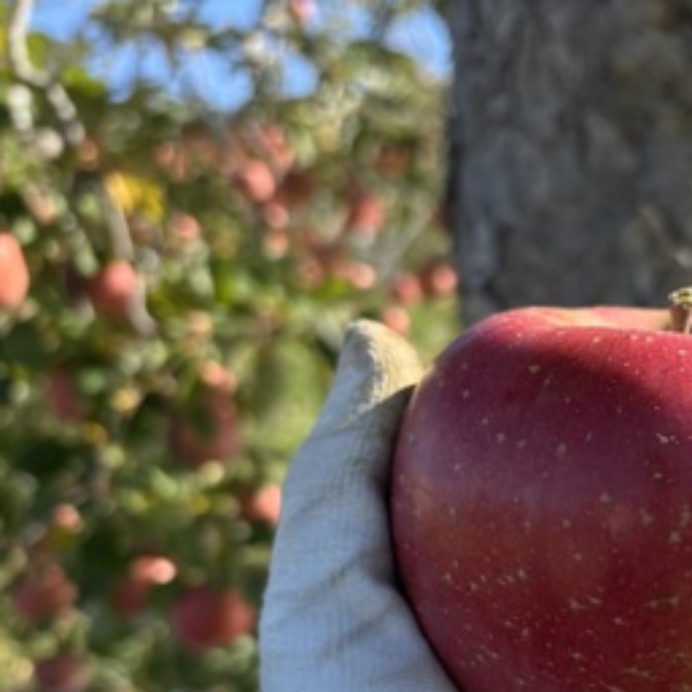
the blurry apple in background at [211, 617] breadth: 0.08 m.
